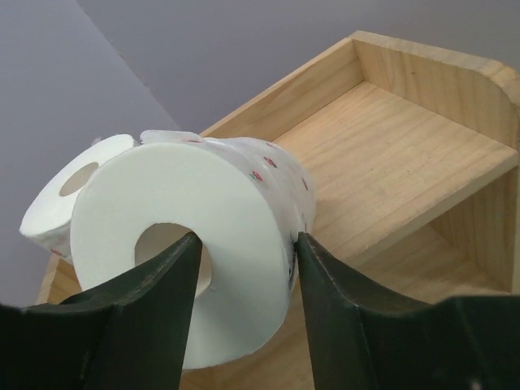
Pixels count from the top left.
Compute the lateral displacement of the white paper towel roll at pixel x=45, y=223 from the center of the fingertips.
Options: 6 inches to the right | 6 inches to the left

6 inches to the left

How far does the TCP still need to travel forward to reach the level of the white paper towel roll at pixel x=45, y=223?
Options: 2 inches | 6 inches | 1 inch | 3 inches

2 inches

